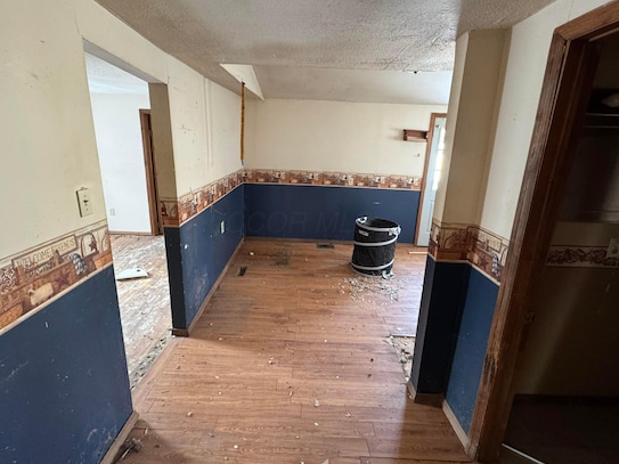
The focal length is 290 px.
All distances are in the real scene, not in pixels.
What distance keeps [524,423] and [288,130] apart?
13.0ft

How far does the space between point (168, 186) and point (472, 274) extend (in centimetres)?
201

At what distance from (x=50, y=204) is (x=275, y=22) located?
1.21 meters

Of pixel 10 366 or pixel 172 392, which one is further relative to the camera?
pixel 172 392

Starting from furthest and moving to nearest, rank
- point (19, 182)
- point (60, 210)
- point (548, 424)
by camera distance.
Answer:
point (548, 424)
point (60, 210)
point (19, 182)

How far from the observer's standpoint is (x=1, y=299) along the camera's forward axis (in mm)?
865

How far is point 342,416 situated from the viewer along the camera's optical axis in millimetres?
1780

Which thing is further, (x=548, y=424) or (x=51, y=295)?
(x=548, y=424)

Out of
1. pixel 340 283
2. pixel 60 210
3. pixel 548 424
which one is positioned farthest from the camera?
pixel 340 283

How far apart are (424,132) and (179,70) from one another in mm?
3478

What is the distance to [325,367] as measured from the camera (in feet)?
7.05

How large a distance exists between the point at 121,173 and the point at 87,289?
383 centimetres

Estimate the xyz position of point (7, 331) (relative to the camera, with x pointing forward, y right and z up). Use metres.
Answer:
(0.88, -0.93, -0.30)

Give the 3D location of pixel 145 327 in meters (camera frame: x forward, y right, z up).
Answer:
(2.49, -1.41, -0.81)

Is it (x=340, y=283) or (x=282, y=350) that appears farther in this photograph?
(x=340, y=283)

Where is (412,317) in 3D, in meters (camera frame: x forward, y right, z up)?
(2.84, 0.97, -0.80)

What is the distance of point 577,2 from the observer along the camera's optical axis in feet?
3.36

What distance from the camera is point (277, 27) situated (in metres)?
1.40

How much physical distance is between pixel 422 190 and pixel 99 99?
4.89 m

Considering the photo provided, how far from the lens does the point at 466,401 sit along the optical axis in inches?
65.1

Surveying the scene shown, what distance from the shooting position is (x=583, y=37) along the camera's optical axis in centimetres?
101

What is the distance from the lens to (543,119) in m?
1.14

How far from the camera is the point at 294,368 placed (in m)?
2.12
